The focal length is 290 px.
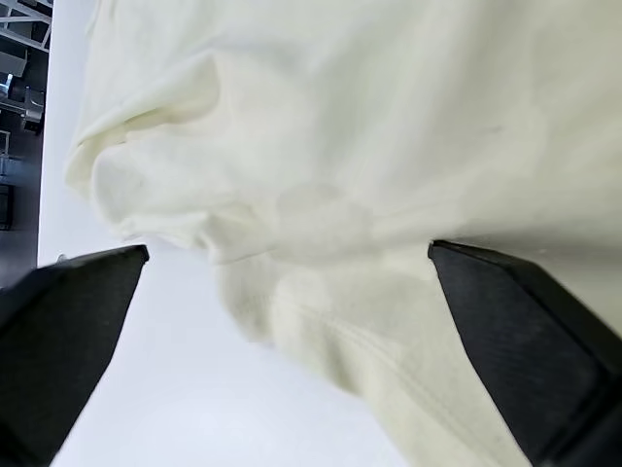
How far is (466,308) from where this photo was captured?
0.248 ft

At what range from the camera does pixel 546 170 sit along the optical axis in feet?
0.261

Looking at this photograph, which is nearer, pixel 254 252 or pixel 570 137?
pixel 570 137

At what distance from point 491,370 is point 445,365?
2.4cm

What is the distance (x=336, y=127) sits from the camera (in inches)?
4.21

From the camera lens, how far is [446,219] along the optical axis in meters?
0.090

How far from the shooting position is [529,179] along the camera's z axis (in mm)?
76

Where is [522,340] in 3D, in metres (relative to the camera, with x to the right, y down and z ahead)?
(0.043, 0.019, 0.059)

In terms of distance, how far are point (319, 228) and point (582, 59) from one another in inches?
3.79

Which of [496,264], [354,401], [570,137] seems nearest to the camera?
[496,264]

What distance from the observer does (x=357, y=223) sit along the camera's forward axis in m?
0.106

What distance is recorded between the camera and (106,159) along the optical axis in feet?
0.687

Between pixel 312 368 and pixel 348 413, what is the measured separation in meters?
0.032

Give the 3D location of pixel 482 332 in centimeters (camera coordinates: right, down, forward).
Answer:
(4.2, 2.1, 7.1)

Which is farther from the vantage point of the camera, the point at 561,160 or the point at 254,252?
the point at 254,252

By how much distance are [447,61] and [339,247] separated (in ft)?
0.215

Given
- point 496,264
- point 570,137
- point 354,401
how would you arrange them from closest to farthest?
point 496,264 < point 570,137 < point 354,401

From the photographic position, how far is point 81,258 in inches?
2.85

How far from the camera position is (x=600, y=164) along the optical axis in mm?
85

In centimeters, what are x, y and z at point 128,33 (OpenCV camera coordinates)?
(-16.6, -19.5, 26.8)

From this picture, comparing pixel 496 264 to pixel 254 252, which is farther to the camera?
pixel 254 252

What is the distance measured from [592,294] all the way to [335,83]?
0.323 feet
